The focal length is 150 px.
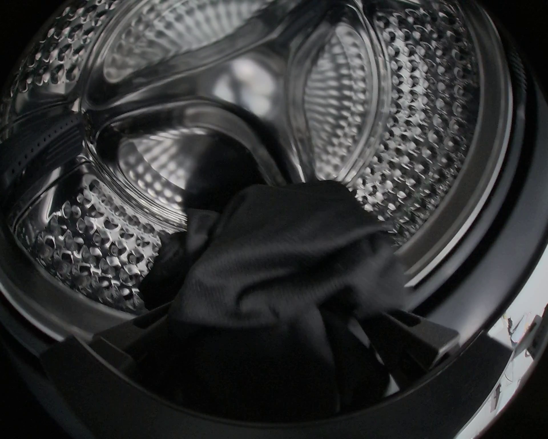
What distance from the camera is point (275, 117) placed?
0.167 meters

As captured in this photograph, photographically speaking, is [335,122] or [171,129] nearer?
[171,129]

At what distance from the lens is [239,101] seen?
146mm

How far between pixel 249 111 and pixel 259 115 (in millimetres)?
12

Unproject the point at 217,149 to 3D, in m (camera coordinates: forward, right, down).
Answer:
(0.178, -0.074, -0.092)

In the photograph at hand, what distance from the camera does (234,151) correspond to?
18.6 centimetres

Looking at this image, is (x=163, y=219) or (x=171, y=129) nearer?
(x=171, y=129)

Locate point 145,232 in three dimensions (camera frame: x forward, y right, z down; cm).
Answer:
(18.3, -19.5, 2.0)

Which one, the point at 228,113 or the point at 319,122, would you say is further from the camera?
the point at 319,122

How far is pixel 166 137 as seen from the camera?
155mm

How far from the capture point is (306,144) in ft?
0.692

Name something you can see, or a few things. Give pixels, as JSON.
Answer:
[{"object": "drum", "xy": [400, 114]}, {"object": "black garment", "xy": [284, 256]}]

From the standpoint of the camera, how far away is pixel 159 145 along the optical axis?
158 mm

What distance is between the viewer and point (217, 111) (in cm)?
14.9

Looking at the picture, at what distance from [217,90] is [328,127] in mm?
176

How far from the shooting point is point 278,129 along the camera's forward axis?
17.8 cm

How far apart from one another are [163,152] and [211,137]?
0.073 m
